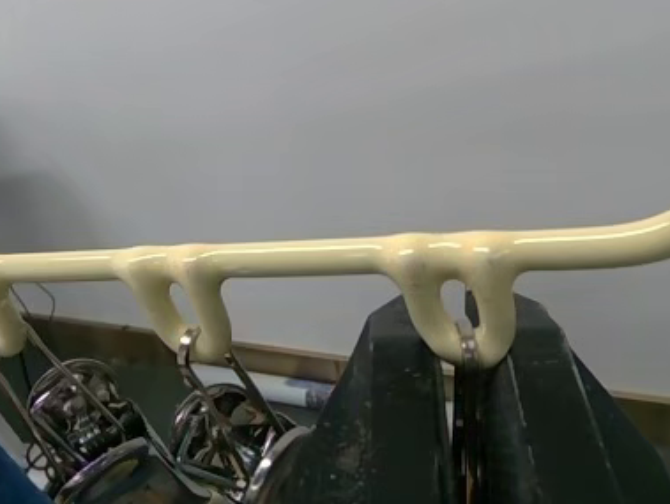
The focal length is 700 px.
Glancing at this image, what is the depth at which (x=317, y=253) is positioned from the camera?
8.1cm

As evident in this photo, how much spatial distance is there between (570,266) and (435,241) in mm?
15

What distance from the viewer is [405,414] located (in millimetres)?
68

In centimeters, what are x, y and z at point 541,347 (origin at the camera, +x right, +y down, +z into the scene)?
(2.3, 1.1, 7.6)

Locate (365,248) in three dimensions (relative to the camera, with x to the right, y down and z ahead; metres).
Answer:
(0.004, 0.000, 0.080)

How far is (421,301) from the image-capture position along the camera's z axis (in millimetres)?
78

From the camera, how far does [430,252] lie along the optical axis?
0.253ft

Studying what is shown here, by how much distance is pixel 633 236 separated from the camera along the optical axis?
0.07 meters

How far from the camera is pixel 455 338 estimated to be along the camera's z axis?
8.0cm

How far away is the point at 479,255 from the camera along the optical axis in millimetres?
75

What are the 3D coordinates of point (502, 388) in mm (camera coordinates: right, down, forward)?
(18, 15, 74)

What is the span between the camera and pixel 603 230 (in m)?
0.07

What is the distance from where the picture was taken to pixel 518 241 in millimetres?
74
